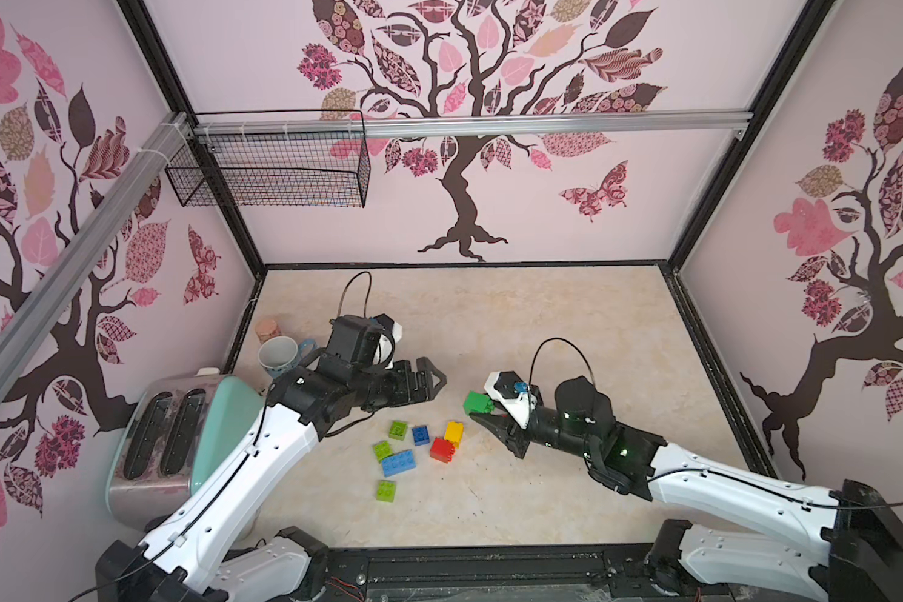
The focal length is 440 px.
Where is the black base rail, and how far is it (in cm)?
(359, 576), 74.8 cm
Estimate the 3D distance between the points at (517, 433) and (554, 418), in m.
0.059
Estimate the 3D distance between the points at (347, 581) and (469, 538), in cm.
22.1
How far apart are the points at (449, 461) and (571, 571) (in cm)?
28.6
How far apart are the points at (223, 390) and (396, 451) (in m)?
0.348
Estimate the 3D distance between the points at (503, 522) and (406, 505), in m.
0.183
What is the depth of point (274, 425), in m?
0.489
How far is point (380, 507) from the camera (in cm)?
83.4
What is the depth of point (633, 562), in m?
0.762
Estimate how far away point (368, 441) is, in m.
0.917
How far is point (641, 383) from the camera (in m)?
1.012
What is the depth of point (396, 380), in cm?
66.9
